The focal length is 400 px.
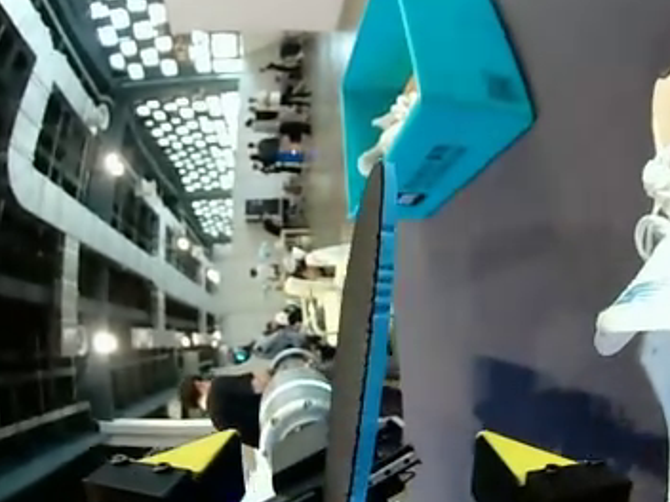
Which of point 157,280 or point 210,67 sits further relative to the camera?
point 157,280

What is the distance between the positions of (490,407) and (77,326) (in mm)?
7522

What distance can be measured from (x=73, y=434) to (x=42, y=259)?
3146 millimetres

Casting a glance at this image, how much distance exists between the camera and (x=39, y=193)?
5217 mm

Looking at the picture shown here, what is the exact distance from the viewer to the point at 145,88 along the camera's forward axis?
7.190 metres

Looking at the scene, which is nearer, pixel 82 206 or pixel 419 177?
pixel 419 177

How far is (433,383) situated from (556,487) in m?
0.680

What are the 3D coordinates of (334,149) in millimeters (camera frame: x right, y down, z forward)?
(-22, -1404, 5403)

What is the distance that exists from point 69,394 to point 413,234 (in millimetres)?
7446

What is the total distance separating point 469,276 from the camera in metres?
0.570

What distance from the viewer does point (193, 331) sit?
808.5 centimetres

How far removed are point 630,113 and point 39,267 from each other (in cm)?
725.9

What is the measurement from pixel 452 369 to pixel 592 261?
14.38 inches

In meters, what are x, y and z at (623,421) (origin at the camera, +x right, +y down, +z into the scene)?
(0.252, 0.144, 0.260)

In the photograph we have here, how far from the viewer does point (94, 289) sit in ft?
22.015

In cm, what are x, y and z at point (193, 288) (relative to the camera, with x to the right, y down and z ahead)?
(-302.8, 74.4, 815.5)

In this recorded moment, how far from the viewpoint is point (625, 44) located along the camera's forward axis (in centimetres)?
24.7

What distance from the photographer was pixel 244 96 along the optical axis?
24.117 ft

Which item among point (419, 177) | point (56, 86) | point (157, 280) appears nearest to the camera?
point (419, 177)

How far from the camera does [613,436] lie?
0.268m

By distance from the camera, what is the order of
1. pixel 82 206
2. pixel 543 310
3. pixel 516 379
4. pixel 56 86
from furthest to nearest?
pixel 82 206, pixel 56 86, pixel 516 379, pixel 543 310

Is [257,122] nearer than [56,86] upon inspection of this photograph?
No

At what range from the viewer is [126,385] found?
7320mm
